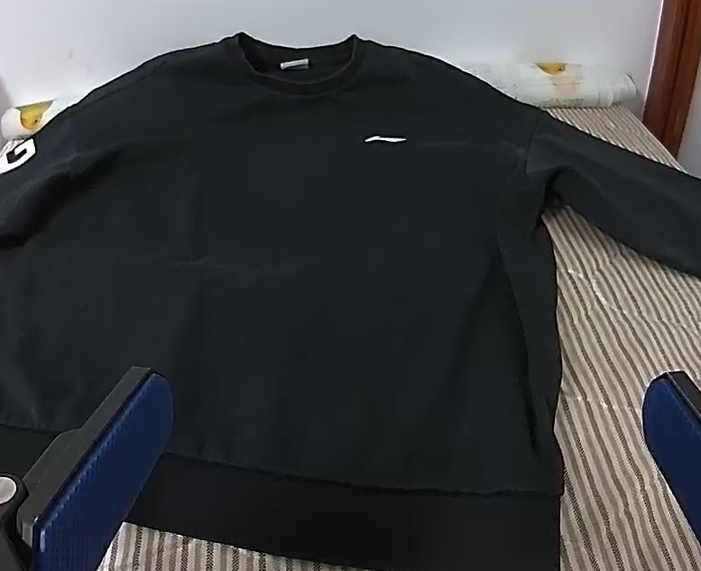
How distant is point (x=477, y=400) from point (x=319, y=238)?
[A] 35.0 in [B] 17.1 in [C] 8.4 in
[C] 8.4 in

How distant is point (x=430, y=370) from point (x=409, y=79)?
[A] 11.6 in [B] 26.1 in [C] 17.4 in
[C] 17.4 in

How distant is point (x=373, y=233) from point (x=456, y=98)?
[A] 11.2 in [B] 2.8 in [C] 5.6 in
[A] 11.2 in

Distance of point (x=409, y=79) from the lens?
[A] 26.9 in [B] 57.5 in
[A] 26.9 in

